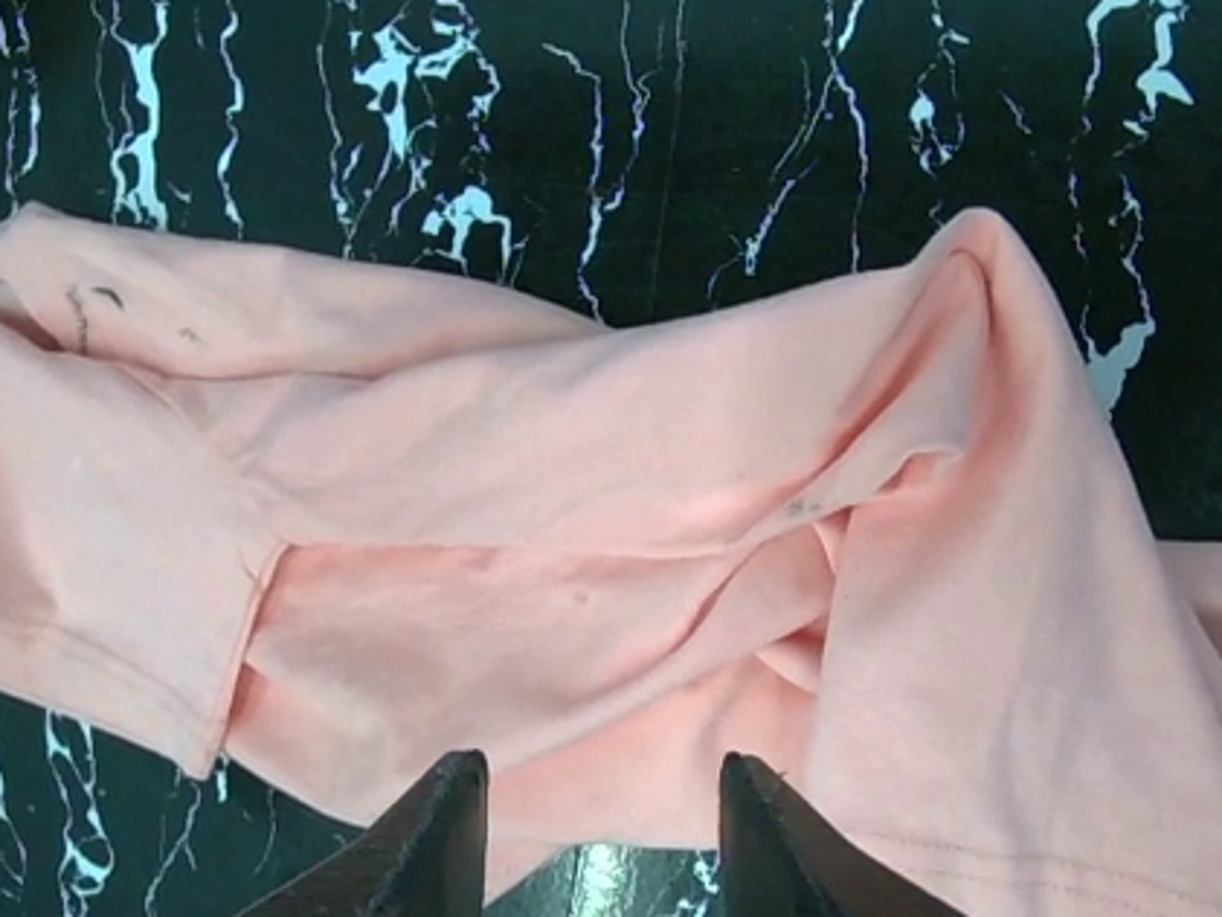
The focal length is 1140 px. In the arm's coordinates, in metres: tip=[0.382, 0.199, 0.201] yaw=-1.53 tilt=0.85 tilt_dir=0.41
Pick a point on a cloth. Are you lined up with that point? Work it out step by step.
Cloth: pixel (320, 517)
Going straight down, the gripper lands at: (826, 655)
Offset right in the image ≈ -0.159 m
Offset up in the image ≈ 0.036 m
Image right, in the arm's axes = (cos(yaw), sin(yaw)) = (cos(-1.53), sin(-1.53)) = (0.041, -0.999)
Image up, in the arm's axes = (-sin(yaw), cos(yaw)) = (0.999, 0.041)
Move = offset right × image right + offset up × image up = -0.159 × (0.041, -0.999) + 0.036 × (0.999, 0.041) = (0.029, 0.160) m
New position = tip + move = (0.382, 0.199) + (0.029, 0.160) = (0.411, 0.359) m
Distance to move = √(0.029² + 0.160²) = 0.163 m
Lined up (within 0.02 m)? 0.163 ≥ 0.02, so no
